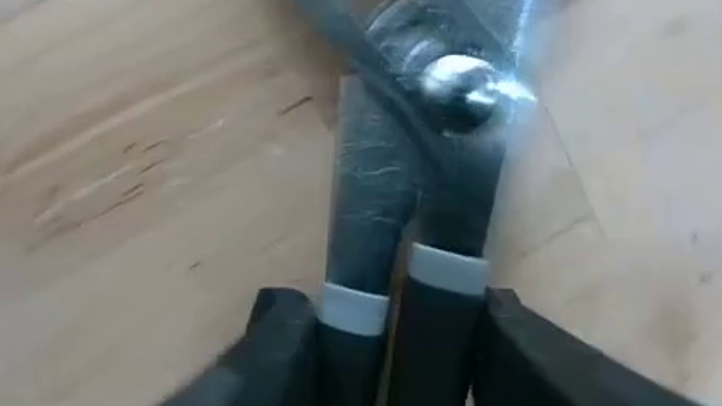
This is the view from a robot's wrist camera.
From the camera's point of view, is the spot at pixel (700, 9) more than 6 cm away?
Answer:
yes
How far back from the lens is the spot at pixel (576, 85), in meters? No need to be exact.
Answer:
about 0.09 m
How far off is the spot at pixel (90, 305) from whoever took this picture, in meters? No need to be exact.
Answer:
about 0.09 m
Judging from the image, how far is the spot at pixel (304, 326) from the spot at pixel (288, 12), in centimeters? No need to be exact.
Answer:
about 5 cm
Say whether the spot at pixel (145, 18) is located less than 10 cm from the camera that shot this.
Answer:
yes
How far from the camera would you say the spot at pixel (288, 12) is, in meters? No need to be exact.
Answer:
about 0.08 m
